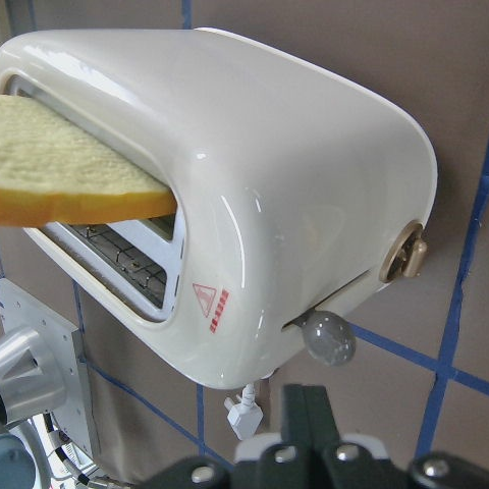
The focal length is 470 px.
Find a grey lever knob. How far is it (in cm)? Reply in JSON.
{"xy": [328, 335], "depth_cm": 18.9}
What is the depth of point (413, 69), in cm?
27.4
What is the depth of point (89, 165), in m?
0.19
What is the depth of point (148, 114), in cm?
19.2
